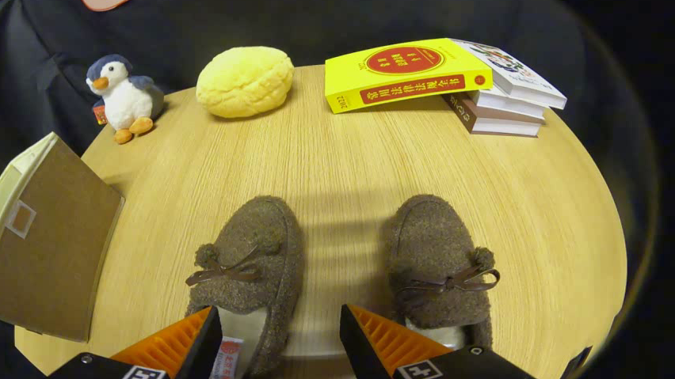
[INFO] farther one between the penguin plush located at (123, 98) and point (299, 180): penguin plush located at (123, 98)
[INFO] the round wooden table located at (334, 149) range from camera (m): 0.344
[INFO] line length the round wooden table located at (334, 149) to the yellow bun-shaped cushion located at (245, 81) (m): 0.183
